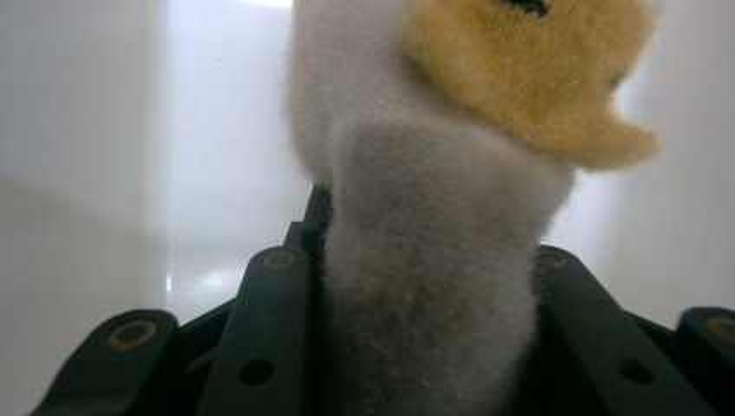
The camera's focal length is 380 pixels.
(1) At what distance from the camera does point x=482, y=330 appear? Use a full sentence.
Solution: From the viewpoint of this photo, point x=482, y=330 is 6.2 centimetres away.
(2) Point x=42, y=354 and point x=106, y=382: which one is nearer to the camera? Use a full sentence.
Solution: Of point x=42, y=354 and point x=106, y=382, the lower depth value goes to point x=106, y=382.
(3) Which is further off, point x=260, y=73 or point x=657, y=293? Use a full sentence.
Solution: Depth comparison of point x=260, y=73 and point x=657, y=293: the farther is point x=657, y=293.
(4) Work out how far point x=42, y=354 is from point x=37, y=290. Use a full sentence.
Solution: distance from point x=42, y=354 to point x=37, y=290 is roughly 2.5 centimetres
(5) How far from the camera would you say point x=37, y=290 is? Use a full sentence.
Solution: The camera is separated from point x=37, y=290 by 13.5 centimetres.
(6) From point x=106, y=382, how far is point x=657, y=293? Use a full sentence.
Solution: The Euclidean distance from point x=106, y=382 to point x=657, y=293 measures 20.6 centimetres.
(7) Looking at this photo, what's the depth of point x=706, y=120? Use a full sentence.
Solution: Seen from the camera, point x=706, y=120 lies at a depth of 16.1 centimetres.
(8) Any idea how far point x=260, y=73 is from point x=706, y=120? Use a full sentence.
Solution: The 3D distance between point x=260, y=73 and point x=706, y=120 comes to 18.7 centimetres.
